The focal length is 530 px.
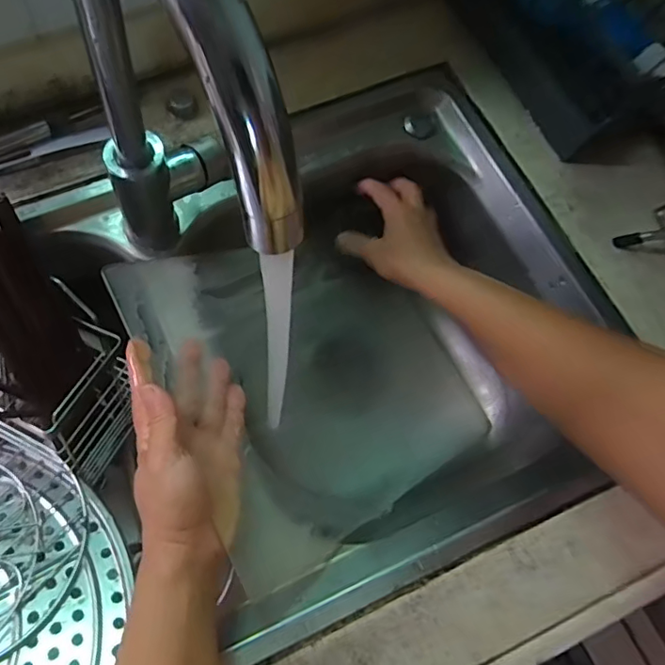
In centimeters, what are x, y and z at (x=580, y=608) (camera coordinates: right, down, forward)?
(16.5, 19.0, 42.6)

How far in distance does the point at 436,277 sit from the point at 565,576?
0.769 ft

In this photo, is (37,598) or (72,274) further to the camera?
(72,274)

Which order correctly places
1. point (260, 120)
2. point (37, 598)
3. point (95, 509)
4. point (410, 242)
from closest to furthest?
point (260, 120) → point (37, 598) → point (95, 509) → point (410, 242)

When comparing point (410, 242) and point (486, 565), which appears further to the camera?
point (410, 242)

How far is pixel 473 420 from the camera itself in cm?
62.3

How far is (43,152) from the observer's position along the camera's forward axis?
432 millimetres

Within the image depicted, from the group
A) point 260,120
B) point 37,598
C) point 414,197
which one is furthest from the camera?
point 414,197

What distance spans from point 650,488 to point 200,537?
0.276 m

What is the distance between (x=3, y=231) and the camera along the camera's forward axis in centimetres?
35.6

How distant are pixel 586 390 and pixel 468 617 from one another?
0.175m

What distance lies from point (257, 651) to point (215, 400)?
17.1 centimetres

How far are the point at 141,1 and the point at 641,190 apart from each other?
469mm

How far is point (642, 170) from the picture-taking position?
0.525 metres

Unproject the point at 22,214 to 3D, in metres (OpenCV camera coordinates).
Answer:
(-0.272, -0.103, 0.419)

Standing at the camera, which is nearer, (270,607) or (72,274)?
(270,607)

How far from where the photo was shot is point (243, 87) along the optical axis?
15.5 centimetres

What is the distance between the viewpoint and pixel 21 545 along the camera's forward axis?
38.4cm

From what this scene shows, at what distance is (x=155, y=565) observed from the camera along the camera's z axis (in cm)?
32.0

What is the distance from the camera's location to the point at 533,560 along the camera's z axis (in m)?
0.427

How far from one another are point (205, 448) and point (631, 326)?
36.7 centimetres

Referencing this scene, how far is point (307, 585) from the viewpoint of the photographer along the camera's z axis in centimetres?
40.9

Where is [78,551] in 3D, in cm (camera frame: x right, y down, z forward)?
(-19.9, 16.9, 39.5)
